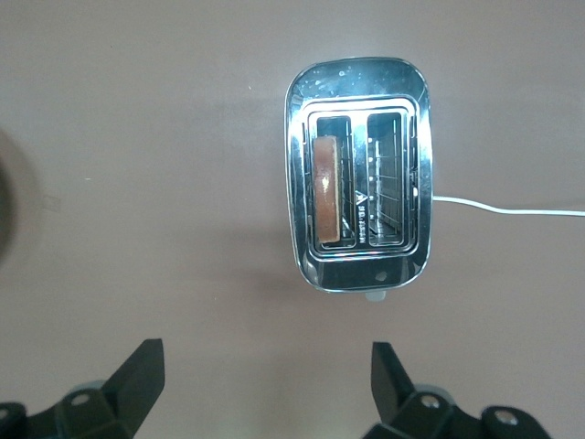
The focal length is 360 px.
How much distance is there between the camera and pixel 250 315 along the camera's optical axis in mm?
596

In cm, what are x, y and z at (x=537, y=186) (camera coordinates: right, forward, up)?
(38.7, 56.0, 5.6)

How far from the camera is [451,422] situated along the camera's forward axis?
0.098m

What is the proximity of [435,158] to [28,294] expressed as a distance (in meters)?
0.705

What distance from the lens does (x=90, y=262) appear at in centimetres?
58.1

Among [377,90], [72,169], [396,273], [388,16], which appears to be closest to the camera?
[377,90]

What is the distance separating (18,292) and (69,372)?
0.164m

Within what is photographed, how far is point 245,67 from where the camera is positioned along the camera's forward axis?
53.2cm

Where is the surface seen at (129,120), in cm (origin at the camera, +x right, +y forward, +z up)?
(-25.6, 54.4, 15.6)

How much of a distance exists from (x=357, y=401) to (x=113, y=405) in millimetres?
597

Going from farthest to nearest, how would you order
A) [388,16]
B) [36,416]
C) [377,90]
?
[388,16] → [377,90] → [36,416]

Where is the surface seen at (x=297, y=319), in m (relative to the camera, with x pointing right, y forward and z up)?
(0.004, 0.598, -0.167)

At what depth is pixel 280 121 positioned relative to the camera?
1.787 feet

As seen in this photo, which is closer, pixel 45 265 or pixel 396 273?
pixel 396 273

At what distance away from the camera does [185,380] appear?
2.019ft

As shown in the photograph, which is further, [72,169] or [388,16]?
[72,169]

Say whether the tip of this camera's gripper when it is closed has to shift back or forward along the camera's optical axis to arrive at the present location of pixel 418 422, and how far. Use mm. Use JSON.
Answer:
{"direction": "back", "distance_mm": 68}

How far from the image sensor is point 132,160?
0.554 m

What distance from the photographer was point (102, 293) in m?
0.589

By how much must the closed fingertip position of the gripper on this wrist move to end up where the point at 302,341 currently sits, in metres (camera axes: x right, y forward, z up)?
(0.023, 0.440, -0.146)

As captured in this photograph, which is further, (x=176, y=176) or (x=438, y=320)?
(x=438, y=320)

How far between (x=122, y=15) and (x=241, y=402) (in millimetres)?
657

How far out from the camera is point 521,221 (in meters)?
0.570

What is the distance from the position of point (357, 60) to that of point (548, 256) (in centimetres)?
47.3

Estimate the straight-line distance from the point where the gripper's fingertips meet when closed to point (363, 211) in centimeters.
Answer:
24.2

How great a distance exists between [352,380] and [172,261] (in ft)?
1.217

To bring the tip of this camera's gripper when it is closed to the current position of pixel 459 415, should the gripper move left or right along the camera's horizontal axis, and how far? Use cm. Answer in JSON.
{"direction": "right", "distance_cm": 6.0}
